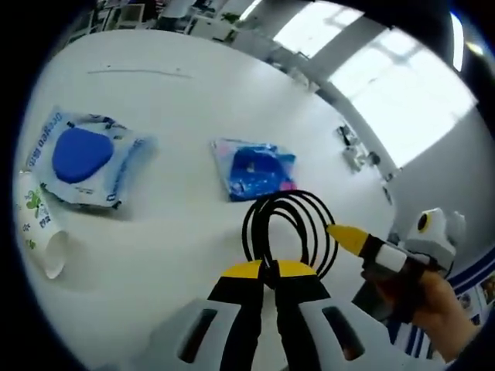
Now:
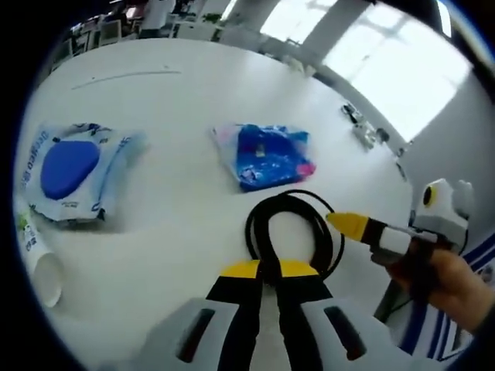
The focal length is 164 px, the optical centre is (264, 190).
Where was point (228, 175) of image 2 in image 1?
[221, 186]
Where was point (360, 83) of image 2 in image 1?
[360, 104]
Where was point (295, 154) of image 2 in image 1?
[281, 172]
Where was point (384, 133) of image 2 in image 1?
[375, 156]
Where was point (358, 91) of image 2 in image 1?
[357, 111]
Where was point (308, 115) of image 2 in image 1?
[301, 135]
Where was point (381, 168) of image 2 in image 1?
[367, 190]
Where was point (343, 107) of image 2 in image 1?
[339, 128]
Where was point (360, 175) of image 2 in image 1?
[340, 197]
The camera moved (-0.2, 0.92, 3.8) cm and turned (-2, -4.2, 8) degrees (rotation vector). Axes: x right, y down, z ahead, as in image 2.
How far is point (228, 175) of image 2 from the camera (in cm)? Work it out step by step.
In image 1: (221, 186)
Lens distortion: small
Without the rotation = (221, 186) rotated by (2, 4.2, -8) degrees = (233, 185)
Shift in y = 185 − 175 = 10 px
Pixels from centre = 185 − 190 = -5 px
Depth = (focal length × move down − pixels from centre × move ahead) ÷ shift = (164 × 0.92 − (-5) × 3.8) ÷ 10 = (150.88 − (-19)) ÷ 10 = 169.88 ÷ 10 = 17.0 cm
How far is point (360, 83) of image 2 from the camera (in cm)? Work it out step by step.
In image 1: (360, 104)
Lens distortion: too large to triangulate
Depth ≈ 159.8 cm
